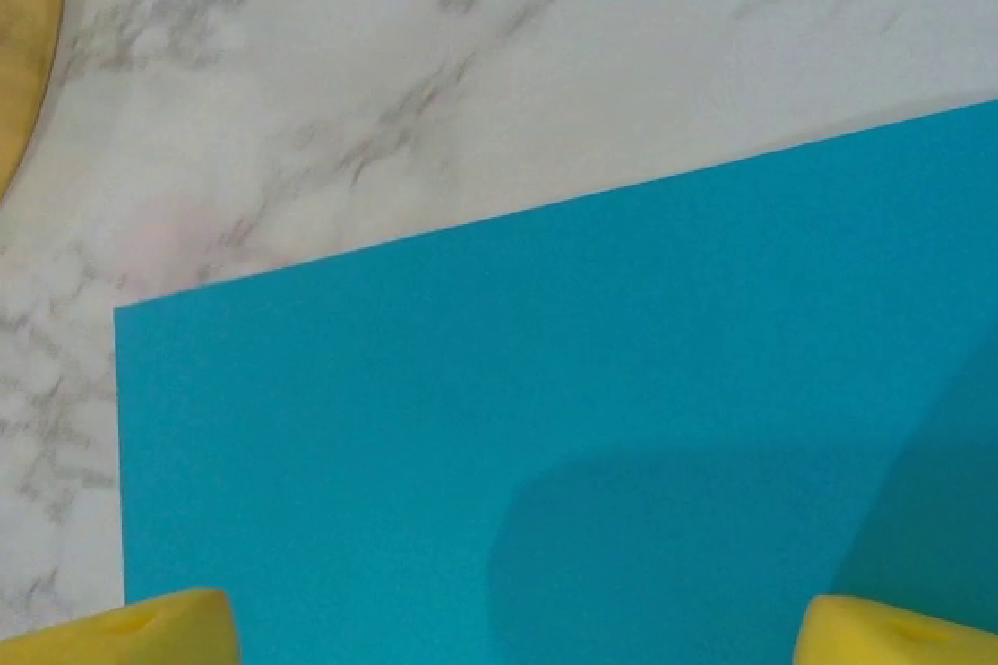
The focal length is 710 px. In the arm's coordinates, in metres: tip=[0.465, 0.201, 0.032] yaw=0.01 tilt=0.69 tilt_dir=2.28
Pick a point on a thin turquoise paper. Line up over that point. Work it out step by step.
Thin turquoise paper: pixel (520, 479)
Going straight down, the gripper lands at: (574, 602)
Gap right in the image ≈ -0.009 m
Gap up in the image ≈ 0.018 m
Image right, in the arm's axes = (cos(yaw), sin(yaw)) = (cos(0.01), sin(0.01)) = (1.000, 0.010)
Image up, in the arm's axes = (-sin(yaw), cos(yaw)) = (-0.010, 1.000)
Move = gap right × image right + gap up × image up = -0.009 × (1.000, 0.010) + 0.018 × (-0.010, 1.000) = (-0.009, 0.018) m
Target = tip + move = (0.465, 0.201) + (-0.009, 0.018) = (0.456, 0.219) m
Distance to move = √((-0.009)² + 0.018²) = 0.02012 m
Lined up before the move (within 0.02 m)? 0.02012 ≥ 0.02, so no
